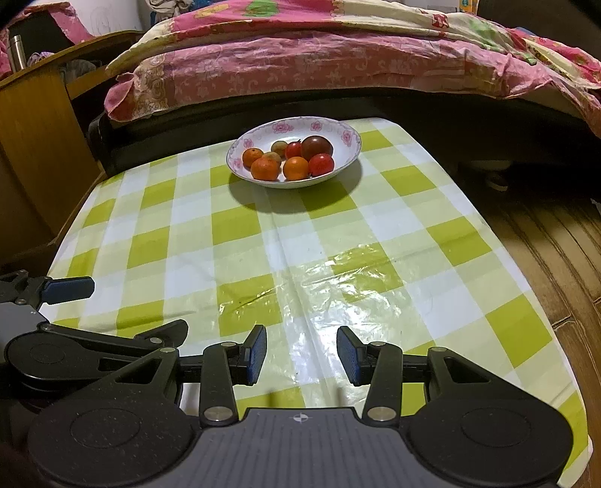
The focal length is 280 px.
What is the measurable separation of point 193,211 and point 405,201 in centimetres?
25.6

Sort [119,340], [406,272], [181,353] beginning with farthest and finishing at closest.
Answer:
[406,272], [181,353], [119,340]

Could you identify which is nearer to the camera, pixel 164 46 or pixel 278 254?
pixel 278 254

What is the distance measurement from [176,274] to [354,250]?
18.0 cm

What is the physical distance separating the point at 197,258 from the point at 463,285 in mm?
263

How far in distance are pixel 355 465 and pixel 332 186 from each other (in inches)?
12.59

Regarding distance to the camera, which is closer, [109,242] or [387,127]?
[109,242]

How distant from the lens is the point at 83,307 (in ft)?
0.79

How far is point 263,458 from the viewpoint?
0.141ft

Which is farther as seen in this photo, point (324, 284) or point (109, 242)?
point (109, 242)

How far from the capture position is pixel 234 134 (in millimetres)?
425

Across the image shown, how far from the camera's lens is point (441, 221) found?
272 mm

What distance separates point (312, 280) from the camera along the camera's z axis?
247 mm

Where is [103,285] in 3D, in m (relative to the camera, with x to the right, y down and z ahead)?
(-0.228, 0.023, 0.261)

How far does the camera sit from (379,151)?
36.9 centimetres

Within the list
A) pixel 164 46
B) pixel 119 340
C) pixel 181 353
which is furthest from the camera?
pixel 164 46

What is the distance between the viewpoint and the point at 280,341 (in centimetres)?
21.3

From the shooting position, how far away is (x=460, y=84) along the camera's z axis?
385 millimetres

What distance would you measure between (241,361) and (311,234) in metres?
0.20

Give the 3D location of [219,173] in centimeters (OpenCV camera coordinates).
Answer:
(-11.9, -13.2, 37.6)

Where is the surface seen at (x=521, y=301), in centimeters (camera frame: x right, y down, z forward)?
(20.4, 3.4, 19.8)

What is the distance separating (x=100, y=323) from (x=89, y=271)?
3.59 inches

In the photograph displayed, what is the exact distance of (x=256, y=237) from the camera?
289 millimetres
